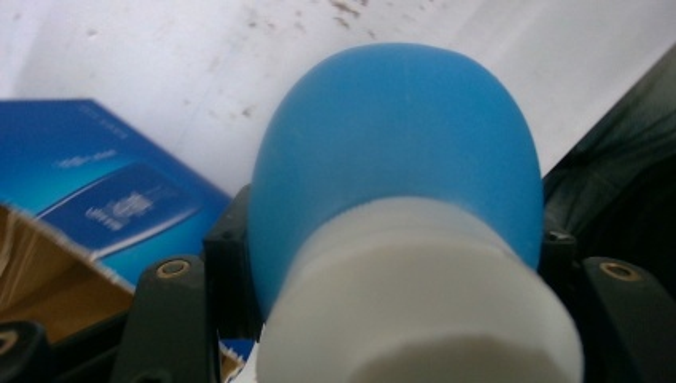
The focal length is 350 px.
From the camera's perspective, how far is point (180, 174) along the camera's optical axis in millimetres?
319

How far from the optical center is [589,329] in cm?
7.5

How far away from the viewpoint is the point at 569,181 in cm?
46.1

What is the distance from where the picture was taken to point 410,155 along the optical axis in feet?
0.261

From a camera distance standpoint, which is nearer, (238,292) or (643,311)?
(643,311)

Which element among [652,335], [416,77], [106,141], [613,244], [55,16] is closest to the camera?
[652,335]

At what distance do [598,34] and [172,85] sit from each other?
371mm

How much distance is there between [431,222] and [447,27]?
0.274m

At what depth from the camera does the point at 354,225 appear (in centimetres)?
6.9

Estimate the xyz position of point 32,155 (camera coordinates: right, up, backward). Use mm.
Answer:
(-201, 23, -226)

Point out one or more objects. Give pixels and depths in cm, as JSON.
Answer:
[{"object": "bottle", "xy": [399, 136], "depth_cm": 8.1}]

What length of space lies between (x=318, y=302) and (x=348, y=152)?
3.7cm

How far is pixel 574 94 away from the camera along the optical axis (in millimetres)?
296

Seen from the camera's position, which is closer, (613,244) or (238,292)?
(238,292)

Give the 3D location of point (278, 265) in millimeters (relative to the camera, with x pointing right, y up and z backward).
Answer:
(-15, -19, -86)

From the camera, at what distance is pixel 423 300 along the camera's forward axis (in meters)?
0.054

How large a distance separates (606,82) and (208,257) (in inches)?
13.75

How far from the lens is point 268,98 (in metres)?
0.316
